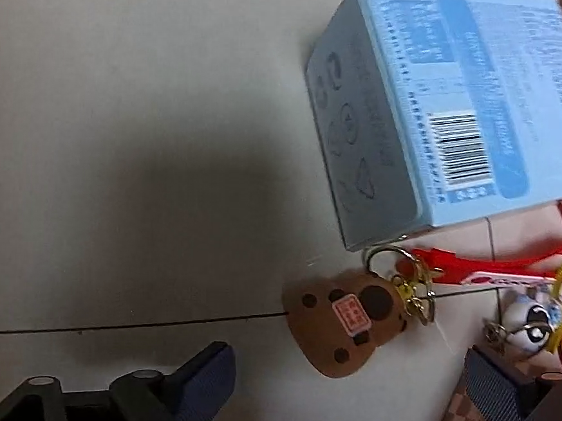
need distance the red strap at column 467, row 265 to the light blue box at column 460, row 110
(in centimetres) About 7.7 centimetres.
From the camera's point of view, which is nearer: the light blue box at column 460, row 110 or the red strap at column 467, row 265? The light blue box is the nearer one.
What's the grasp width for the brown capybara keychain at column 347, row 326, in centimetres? Somewhere near 4.1 centimetres.
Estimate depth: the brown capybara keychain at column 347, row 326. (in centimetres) Its depth is about 16.4 centimetres.
